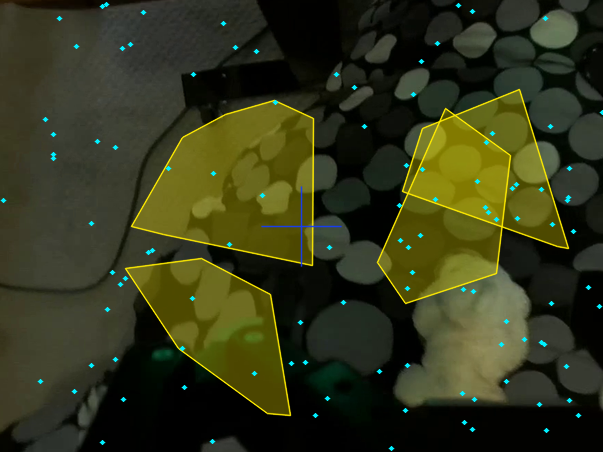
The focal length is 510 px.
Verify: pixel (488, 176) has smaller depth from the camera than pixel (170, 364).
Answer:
No
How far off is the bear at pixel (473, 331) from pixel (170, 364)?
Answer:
Straight line: 38.0 cm.
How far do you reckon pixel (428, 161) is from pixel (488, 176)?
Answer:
Roughly 6.1 cm.
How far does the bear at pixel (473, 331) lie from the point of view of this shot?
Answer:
43.5 cm or so.
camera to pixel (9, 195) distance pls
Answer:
Looks like 137.0 cm.
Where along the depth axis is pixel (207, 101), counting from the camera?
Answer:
Approximately 120.5 cm.
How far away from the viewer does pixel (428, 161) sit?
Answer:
Depth: 51.3 cm.
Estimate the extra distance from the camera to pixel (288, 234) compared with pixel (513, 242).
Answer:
About 10.7 cm.
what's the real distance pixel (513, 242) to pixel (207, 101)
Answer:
The distance is about 89.6 cm.
